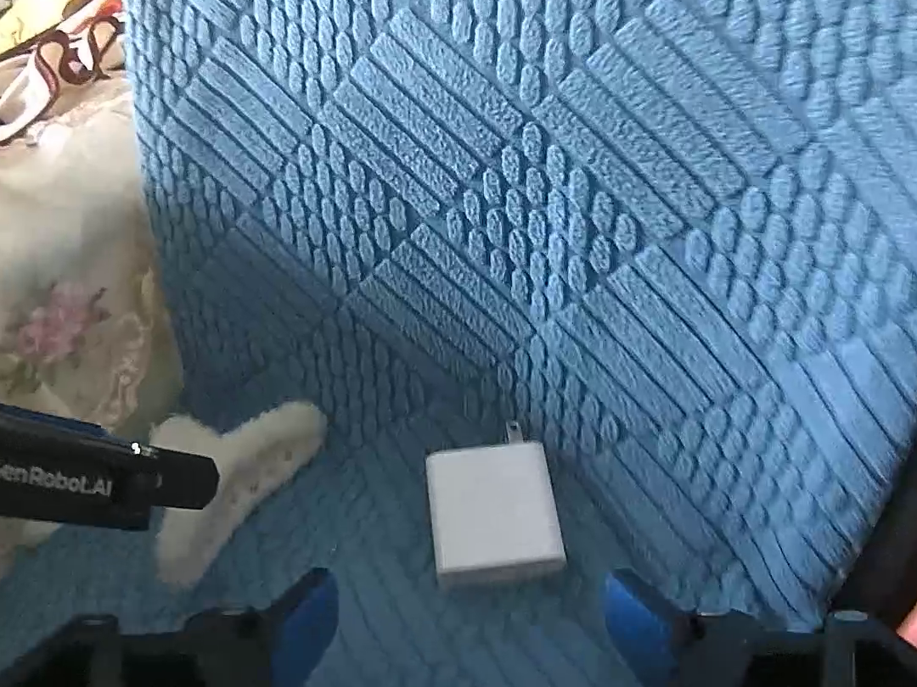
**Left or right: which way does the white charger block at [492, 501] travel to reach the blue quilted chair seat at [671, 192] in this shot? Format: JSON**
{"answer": "right"}

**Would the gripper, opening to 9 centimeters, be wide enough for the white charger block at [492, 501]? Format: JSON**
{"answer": true}

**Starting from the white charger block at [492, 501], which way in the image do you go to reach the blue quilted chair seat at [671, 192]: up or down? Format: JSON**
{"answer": "up"}

